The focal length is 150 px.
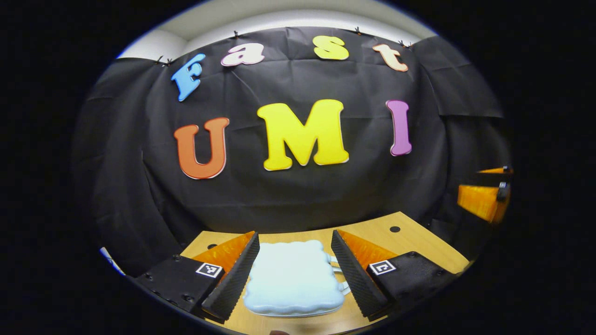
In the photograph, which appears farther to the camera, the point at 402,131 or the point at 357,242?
the point at 402,131

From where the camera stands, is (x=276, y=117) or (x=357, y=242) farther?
(x=276, y=117)

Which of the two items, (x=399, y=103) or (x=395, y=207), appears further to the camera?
(x=395, y=207)

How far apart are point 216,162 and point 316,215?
1.645 feet

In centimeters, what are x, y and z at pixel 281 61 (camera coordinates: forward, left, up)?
(49.1, 7.1, 55.4)

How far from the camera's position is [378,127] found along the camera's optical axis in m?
0.541

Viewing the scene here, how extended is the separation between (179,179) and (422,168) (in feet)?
4.027

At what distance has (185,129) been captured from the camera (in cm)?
52.4

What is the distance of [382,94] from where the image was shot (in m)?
0.515

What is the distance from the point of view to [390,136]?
54.7cm

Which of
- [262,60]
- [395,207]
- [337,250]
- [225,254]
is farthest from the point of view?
[395,207]

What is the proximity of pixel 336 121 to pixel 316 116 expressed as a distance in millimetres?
84

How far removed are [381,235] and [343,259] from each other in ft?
1.924

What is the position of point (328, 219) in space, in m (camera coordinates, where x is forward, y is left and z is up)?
(0.624, -0.142, -0.258)

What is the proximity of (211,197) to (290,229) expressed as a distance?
1.297 ft

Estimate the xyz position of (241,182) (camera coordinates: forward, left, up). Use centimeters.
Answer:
(56.9, 22.7, -5.9)

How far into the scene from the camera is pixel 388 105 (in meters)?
0.519

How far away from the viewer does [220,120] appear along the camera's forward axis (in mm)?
529

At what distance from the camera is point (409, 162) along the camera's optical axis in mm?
561

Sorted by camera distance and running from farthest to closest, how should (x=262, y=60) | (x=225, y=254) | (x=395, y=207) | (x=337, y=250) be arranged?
(x=395, y=207)
(x=262, y=60)
(x=337, y=250)
(x=225, y=254)

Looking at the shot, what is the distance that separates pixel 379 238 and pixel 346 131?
0.530m

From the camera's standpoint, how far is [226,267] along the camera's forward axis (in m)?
0.062

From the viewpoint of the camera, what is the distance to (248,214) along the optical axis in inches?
23.47
